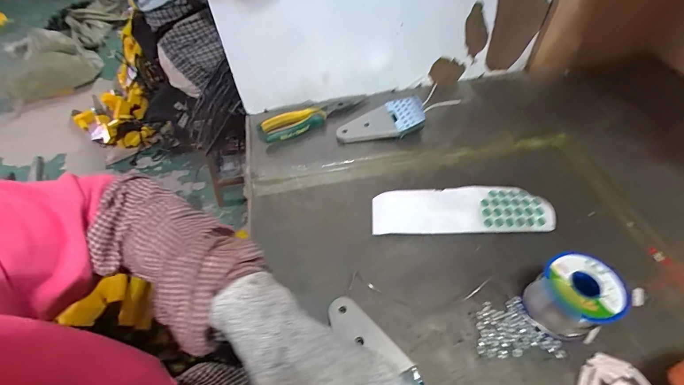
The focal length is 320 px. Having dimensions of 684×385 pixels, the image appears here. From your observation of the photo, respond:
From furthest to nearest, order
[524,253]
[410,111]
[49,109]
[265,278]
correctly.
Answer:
[49,109] → [410,111] → [524,253] → [265,278]

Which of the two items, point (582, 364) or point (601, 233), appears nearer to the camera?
point (582, 364)

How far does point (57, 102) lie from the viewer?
208.7 cm

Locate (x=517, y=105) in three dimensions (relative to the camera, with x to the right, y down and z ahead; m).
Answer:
(0.349, -0.172, 0.634)

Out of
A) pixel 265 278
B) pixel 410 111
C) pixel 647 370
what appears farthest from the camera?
pixel 410 111

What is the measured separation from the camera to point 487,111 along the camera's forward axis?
63.9 centimetres

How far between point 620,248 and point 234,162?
59.95 inches

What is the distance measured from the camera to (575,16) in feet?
1.73

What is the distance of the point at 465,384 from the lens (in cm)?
29.8

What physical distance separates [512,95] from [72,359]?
0.73 m

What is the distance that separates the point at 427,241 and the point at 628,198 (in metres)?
0.28

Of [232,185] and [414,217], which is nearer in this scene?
[414,217]

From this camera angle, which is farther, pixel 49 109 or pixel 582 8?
pixel 49 109

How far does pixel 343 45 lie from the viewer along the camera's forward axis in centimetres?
60.9

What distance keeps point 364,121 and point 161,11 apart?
30.90 inches

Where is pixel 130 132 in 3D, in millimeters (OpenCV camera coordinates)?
(-1178, -333, 1771)

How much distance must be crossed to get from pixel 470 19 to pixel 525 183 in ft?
0.94

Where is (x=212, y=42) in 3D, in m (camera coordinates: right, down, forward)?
(-0.395, -0.459, 0.972)

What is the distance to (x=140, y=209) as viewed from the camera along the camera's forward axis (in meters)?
0.28

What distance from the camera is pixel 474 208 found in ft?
1.31

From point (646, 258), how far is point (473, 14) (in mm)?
415

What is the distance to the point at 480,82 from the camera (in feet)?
2.02

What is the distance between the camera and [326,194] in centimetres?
44.3
